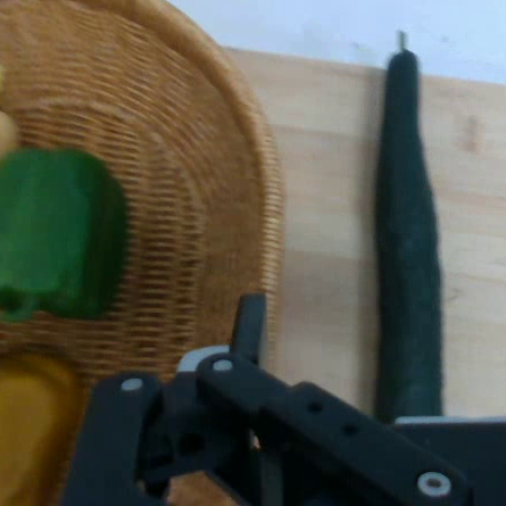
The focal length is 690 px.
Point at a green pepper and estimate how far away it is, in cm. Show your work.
Pixel: (43, 233)
Edge pixels: (39, 309), (44, 149)
Apparent size = sqrt((44 - 39)^2 + (309 - 149)^2) = 160 px
Physical size: about 7.7 cm
Distance from the camera = focal length * physical size / apparent size = 690 * 7.7 / 160 = 33.2 cm
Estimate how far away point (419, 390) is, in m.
0.343
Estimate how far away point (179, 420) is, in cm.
12.9
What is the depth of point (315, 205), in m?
0.389
